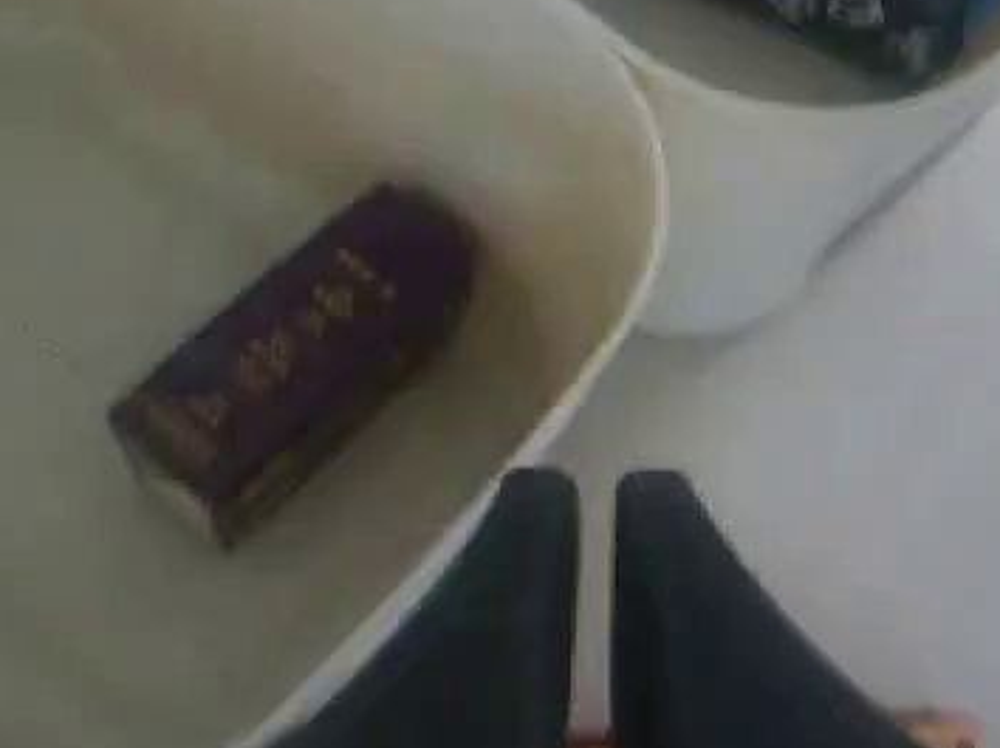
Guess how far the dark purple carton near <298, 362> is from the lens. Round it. 13 inches
